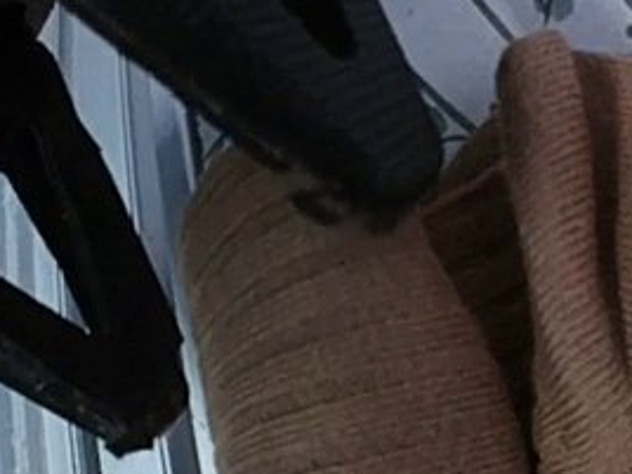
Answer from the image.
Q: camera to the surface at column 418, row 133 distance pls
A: 8.2cm.
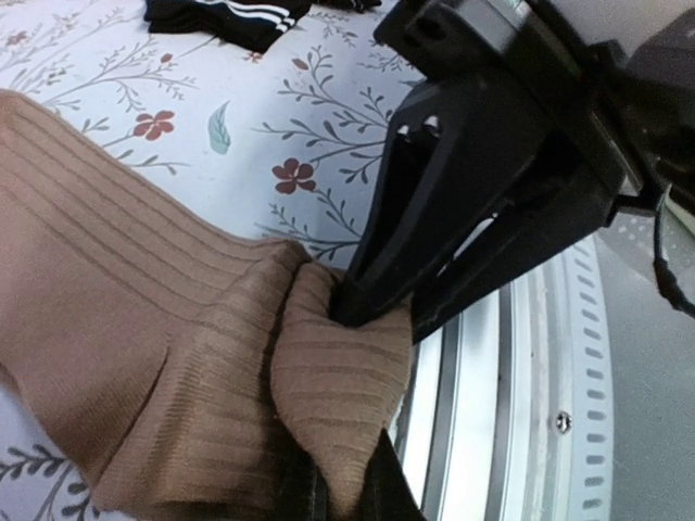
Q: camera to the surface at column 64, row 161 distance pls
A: 10.4cm.
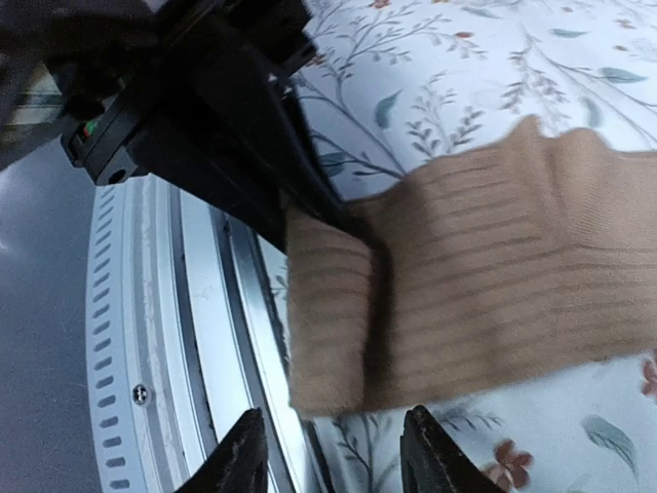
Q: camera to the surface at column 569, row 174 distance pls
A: 11.2cm.
